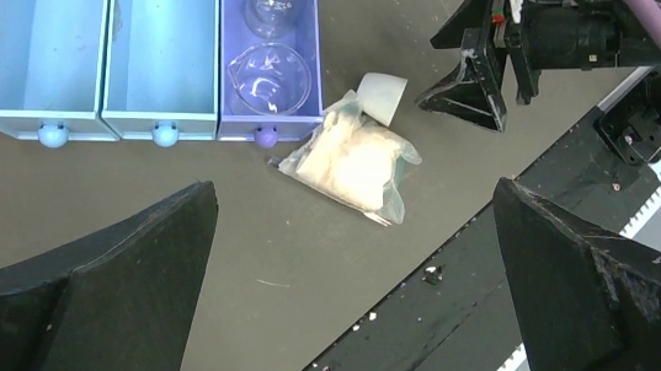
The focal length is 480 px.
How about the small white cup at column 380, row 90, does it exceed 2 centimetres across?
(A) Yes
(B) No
(A)
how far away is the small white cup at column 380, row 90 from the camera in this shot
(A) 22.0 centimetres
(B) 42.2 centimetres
(B)
